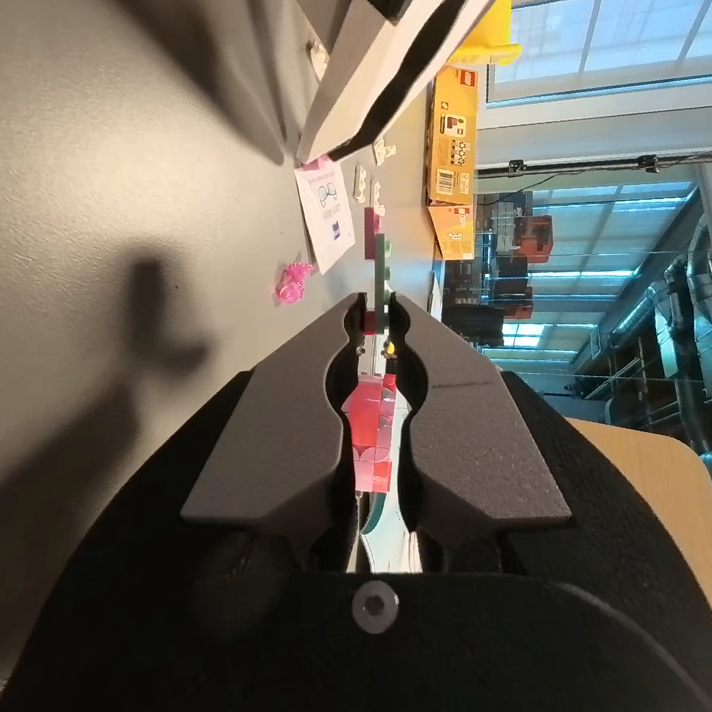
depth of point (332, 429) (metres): 0.08
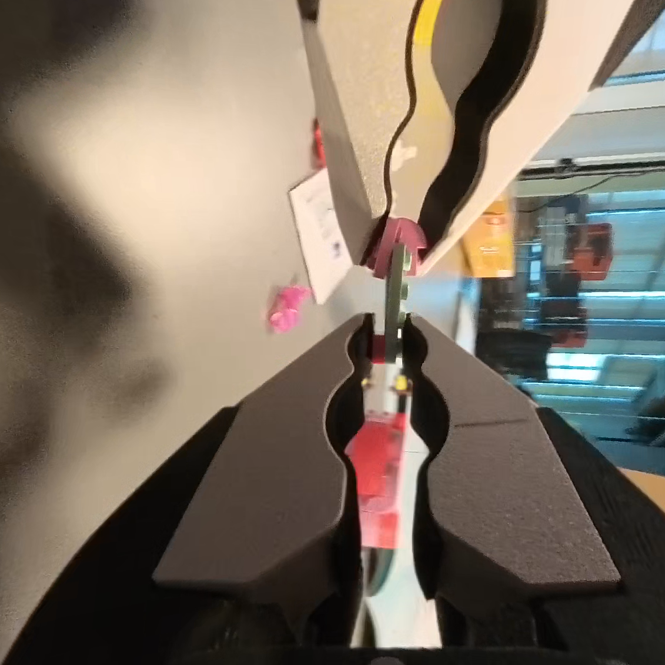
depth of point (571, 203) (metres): 3.67
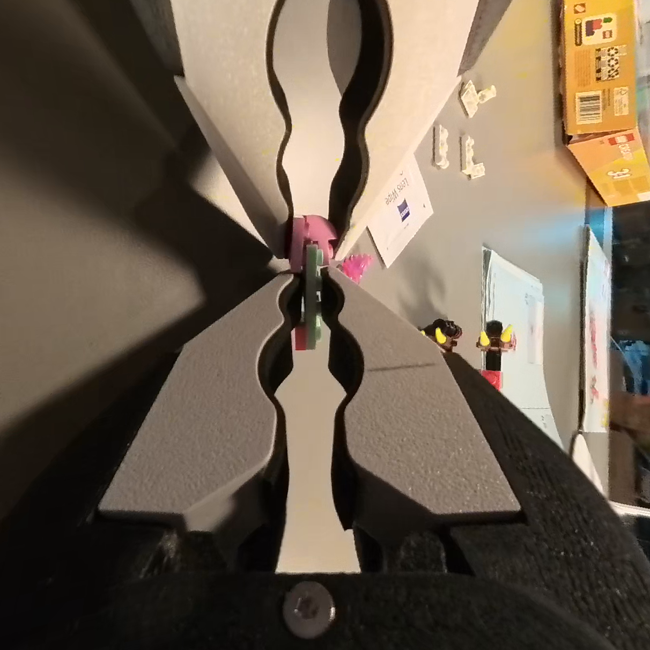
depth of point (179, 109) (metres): 0.12
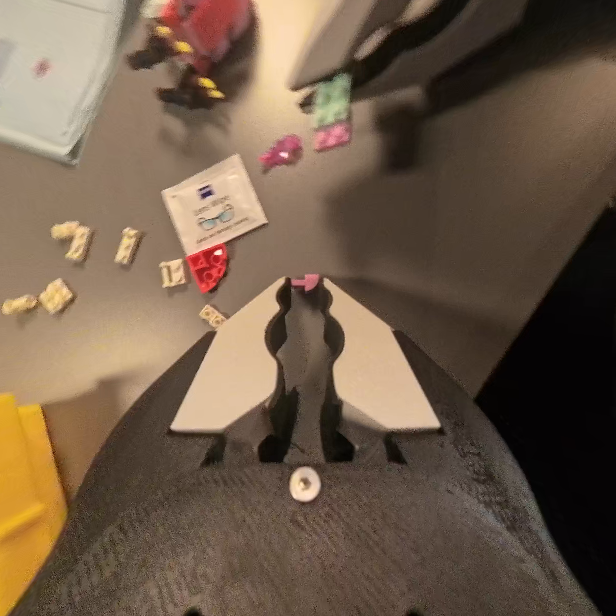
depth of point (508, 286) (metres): 0.14
